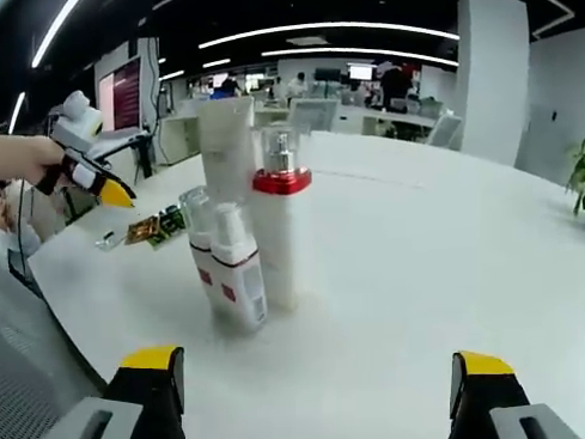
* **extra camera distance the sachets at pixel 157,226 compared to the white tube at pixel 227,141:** 204 mm
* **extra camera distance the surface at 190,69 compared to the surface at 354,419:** 4347 mm
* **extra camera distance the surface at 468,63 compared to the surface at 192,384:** 1705 mm
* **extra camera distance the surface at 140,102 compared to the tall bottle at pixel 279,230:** 388 mm
